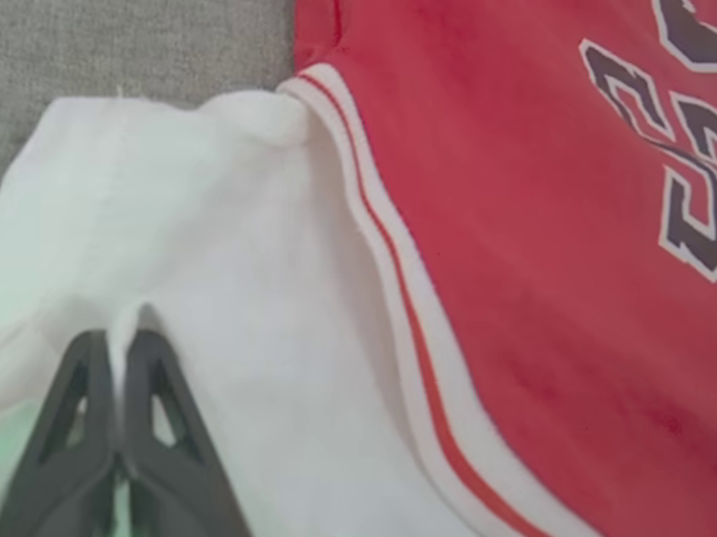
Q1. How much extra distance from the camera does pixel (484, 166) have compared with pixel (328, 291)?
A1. Behind pixel (328, 291), at a greater camera distance, sits pixel (484, 166), by 3.3cm.

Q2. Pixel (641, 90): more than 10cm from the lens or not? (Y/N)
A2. Y

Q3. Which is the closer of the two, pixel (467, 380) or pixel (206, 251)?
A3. Looking at pixel (467, 380) and pixel (206, 251), the camera sits closer to pixel (206, 251).

